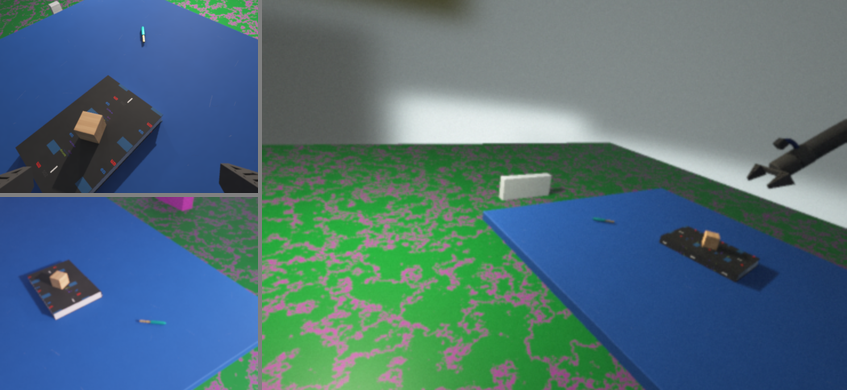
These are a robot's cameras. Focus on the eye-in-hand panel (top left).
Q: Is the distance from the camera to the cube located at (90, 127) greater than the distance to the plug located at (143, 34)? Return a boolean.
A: false
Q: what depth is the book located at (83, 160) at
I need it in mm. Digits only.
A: 295
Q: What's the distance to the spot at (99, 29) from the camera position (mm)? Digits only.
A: 548
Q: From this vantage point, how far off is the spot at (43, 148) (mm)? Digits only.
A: 313
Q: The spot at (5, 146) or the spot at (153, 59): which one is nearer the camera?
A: spot at (5, 146)
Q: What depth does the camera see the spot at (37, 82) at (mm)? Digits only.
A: 441
